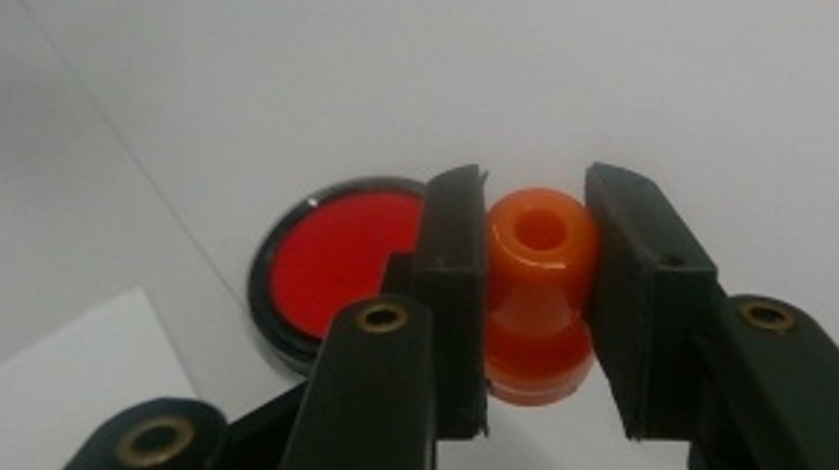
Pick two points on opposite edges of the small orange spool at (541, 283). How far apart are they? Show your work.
True size ≈ 3.7 cm
Edges: (539, 405), (544, 189)
Apparent size = √((544 - 539)² + (405 - 189)²) = 216 px
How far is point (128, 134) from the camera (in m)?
0.254
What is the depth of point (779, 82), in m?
0.250
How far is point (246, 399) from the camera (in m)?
0.167
